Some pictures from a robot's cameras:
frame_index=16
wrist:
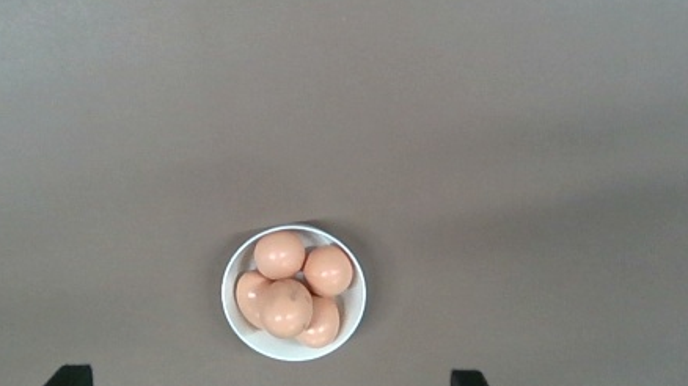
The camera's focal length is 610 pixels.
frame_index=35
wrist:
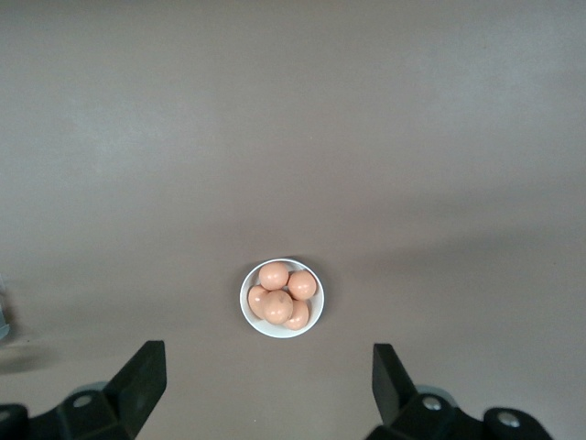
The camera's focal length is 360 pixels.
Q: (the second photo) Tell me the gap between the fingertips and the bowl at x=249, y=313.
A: 36.0 cm
